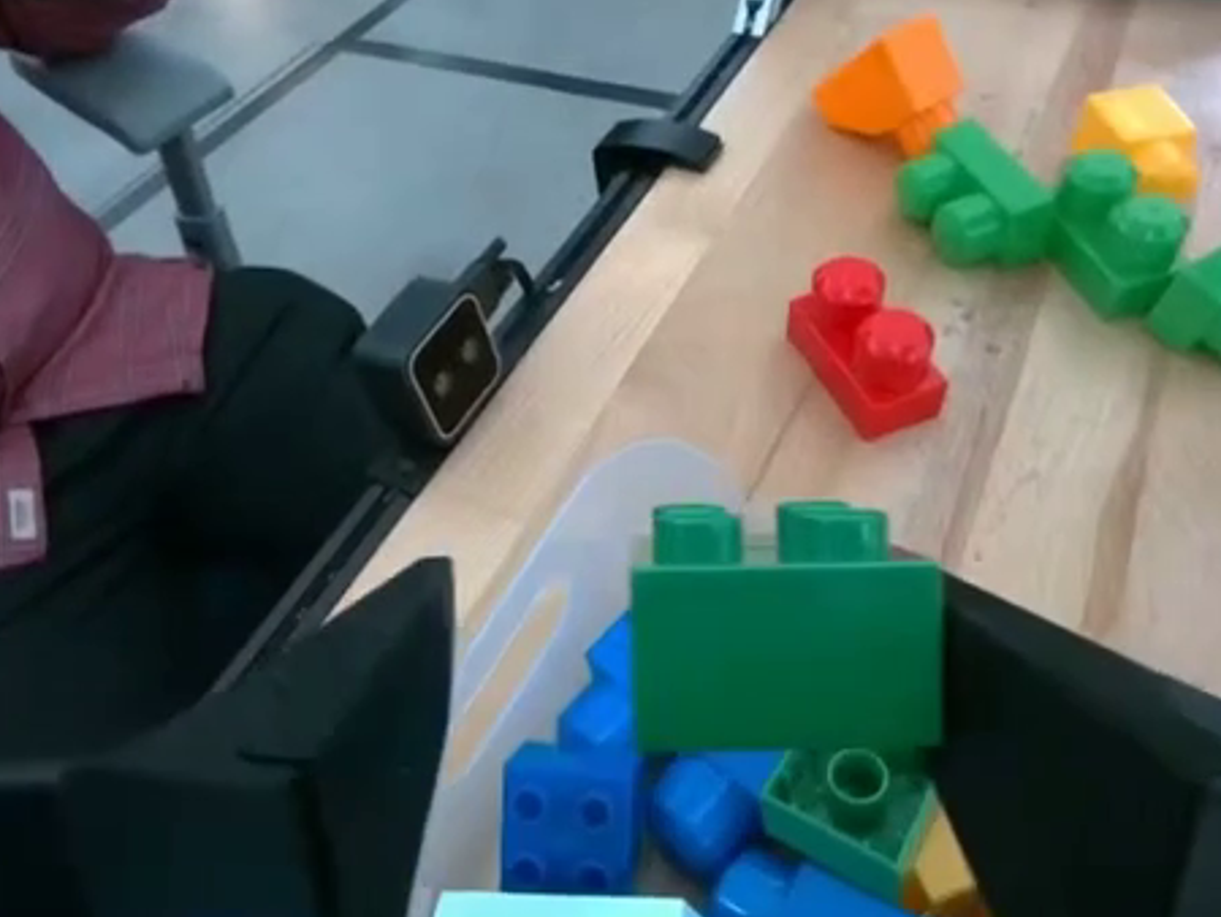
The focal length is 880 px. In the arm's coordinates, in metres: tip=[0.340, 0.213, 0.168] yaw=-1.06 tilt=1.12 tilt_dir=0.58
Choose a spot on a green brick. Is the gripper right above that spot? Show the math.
Green brick: at (785, 647)
Where the gripper would land: (682, 596)
Gap right in the picture ≈ 0.010 m
Gap up in the picture ≈ -0.015 m
Picture right, in the arm's axes = (cos(yaw), sin(yaw)) = (cos(-1.06), sin(-1.06)) = (0.489, -0.872)
Picture up, in the arm's axes = (-sin(yaw), cos(yaw)) = (0.872, 0.489)
Move = gap right · picture right + gap up · picture up = 0.010 · (0.489, -0.872) + (-0.015) · (0.872, 0.489) = (-0.008, -0.016) m
Target = tip + move = (0.340, 0.213) + (-0.008, -0.016) = (0.332, 0.197) m
Distance to move = √((-0.008)² + (-0.016)²) = 0.018 m
Lined up (within 0.02 m)? 0.018 < 0.02, so yes
